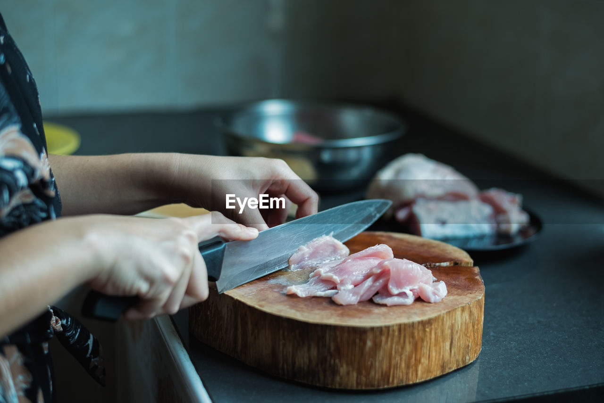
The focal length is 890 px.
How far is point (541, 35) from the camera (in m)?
1.243
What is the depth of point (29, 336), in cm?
73.0
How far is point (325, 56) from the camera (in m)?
1.641
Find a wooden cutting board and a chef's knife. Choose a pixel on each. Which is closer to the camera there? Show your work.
Wooden cutting board: at (351, 328), depth: about 73.2 cm
Chef's knife: at (258, 252), depth: about 81.0 cm
Depths: 73.2 < 81.0
Answer: wooden cutting board
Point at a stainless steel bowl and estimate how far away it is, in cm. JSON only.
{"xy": [317, 139], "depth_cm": 129.2}
